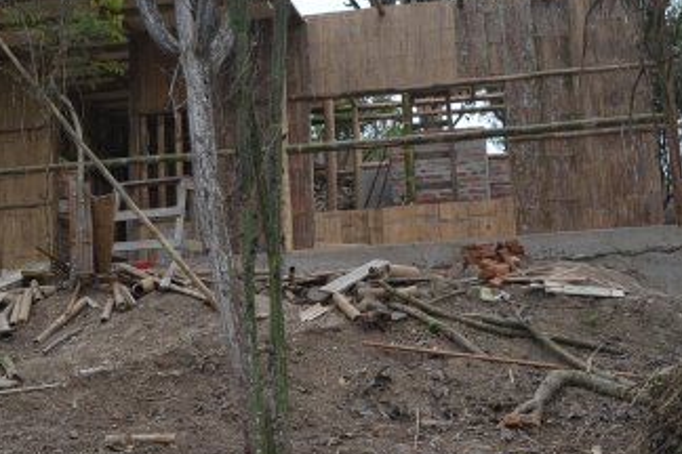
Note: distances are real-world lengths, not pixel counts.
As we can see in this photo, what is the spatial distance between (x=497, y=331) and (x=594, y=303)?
1.21 m

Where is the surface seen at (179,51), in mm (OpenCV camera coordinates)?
(-1032, -1126, 7288)

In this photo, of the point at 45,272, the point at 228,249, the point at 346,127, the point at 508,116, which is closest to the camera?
the point at 228,249

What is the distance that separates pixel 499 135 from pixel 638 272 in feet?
6.59

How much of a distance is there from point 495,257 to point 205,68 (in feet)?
16.0

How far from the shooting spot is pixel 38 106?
47.3 feet

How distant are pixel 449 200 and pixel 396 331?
595 centimetres

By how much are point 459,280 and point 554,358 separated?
172 centimetres

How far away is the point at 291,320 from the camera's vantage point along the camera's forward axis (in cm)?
960

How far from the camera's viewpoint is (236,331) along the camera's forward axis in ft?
21.9

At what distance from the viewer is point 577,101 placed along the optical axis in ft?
45.4

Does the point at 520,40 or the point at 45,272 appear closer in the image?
the point at 45,272

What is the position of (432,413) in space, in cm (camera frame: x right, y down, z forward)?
(65, 133, 829)

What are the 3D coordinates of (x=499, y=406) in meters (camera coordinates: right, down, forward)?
(1.14, 1.30, 8.40)

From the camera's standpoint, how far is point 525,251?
12.0 metres

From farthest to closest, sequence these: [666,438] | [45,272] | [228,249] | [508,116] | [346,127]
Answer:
[346,127]
[508,116]
[45,272]
[228,249]
[666,438]

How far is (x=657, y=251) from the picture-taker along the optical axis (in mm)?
12050

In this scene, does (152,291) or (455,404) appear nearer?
(455,404)

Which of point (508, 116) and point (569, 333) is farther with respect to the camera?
point (508, 116)

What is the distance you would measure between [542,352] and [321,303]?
1.93 meters

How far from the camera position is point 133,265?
452 inches

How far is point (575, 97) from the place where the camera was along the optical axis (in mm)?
13829

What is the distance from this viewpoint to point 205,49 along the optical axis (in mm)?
7203
